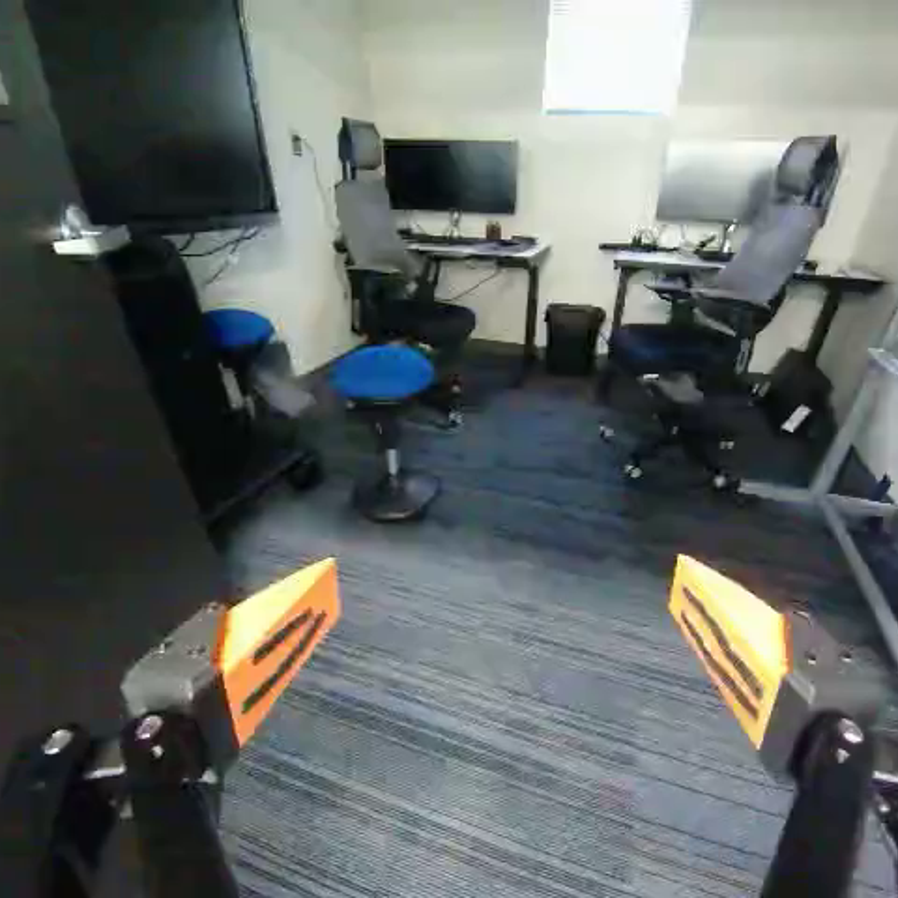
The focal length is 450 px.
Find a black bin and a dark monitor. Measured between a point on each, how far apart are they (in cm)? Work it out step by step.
Black bin: at (573, 326), depth ~ 277.5 cm
Dark monitor: at (434, 176), depth ~ 261.8 cm
Gap in the image plane ~ 118.9 cm
Depth gap = 277.5 - 261.8 = 15.7 cm
Total distance = sqrt(gap in the image plane**2 + depth gap**2) = sqrt(118.9**2 + 15.7**2) = 119.9 cm
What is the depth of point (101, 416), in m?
0.688
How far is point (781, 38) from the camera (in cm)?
204.0
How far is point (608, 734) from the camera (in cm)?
101.4
